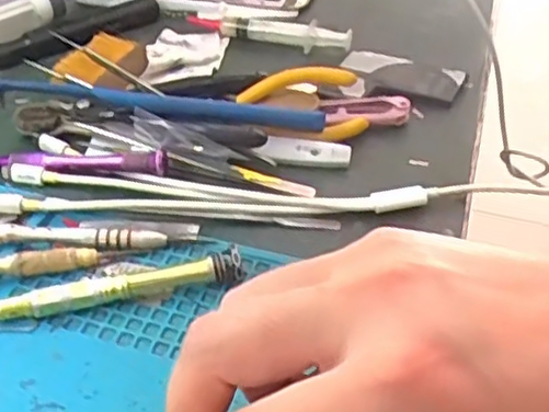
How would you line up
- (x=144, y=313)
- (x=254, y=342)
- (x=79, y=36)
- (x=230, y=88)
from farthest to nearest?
1. (x=79, y=36)
2. (x=230, y=88)
3. (x=144, y=313)
4. (x=254, y=342)

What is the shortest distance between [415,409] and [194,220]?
0.646 ft

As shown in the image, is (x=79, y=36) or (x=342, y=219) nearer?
(x=342, y=219)

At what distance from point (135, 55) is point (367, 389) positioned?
1.127ft

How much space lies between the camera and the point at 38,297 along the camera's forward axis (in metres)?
0.30

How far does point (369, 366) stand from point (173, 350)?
137mm

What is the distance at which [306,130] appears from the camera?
0.39m

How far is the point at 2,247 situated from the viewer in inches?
12.98

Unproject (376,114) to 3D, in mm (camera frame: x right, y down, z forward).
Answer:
(58, -52, 416)

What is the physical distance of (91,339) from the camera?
0.974ft

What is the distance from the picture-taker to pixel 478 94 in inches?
17.45

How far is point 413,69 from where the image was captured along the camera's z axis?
45.3cm

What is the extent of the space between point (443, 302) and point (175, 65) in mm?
301

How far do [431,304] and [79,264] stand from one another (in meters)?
0.19

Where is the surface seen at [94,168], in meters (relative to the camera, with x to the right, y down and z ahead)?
(-0.092, -0.019, 0.371)

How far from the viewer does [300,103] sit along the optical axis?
42.5cm

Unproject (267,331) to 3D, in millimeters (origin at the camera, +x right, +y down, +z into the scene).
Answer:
(-2, 33, 190)

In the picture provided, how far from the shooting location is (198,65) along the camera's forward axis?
45.4cm

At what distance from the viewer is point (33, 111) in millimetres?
397

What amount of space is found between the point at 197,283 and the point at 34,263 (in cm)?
7.2

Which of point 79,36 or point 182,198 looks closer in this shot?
point 182,198

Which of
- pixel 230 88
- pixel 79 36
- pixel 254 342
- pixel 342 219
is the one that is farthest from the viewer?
pixel 79 36
